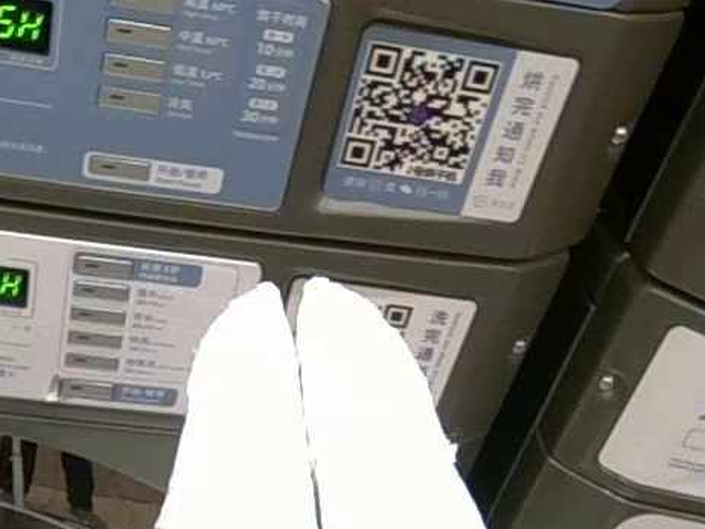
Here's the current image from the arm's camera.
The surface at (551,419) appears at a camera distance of 0.604 meters.
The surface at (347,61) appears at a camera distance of 0.438 meters.
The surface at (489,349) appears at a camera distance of 0.549 meters.
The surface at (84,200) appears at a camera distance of 0.450 meters.
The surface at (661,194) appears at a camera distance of 0.531 meters.
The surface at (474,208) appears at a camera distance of 0.493 meters.
